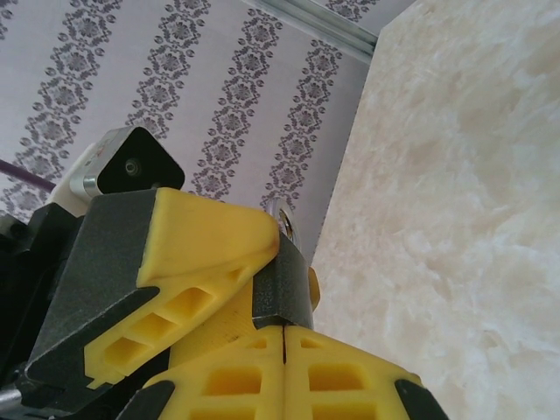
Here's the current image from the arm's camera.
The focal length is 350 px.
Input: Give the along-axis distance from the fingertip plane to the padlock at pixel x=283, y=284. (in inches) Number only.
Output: 0.3
